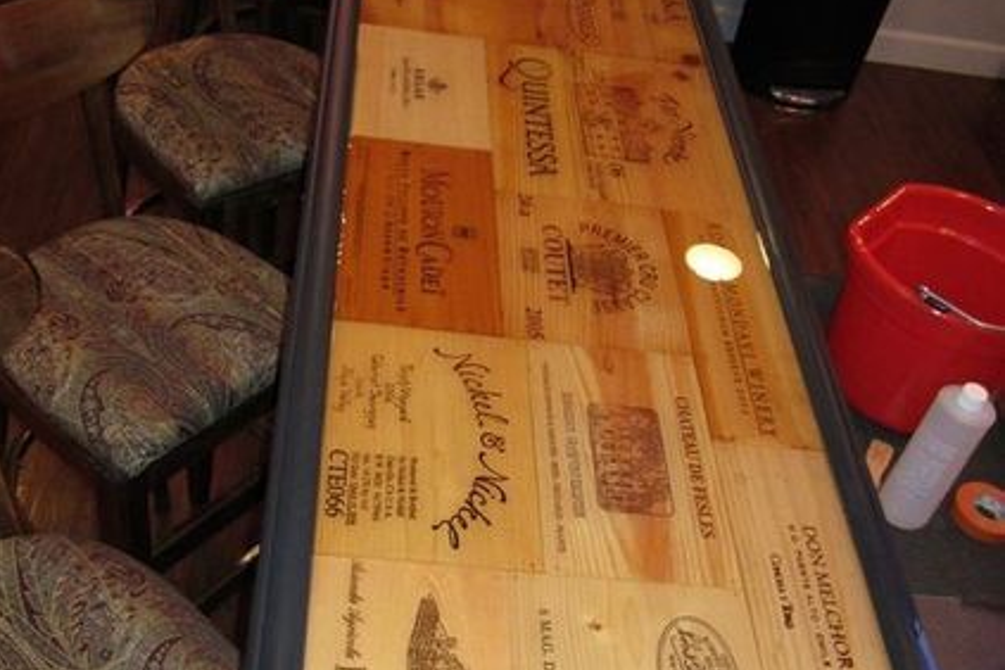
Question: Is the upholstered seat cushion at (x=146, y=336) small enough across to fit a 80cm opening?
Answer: Yes

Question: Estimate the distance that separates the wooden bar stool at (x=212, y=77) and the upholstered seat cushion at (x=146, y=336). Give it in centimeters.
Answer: About 63.2cm

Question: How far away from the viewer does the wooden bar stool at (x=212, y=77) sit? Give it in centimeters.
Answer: About 280.0cm

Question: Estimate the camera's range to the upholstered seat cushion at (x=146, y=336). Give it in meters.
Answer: About 2.366m

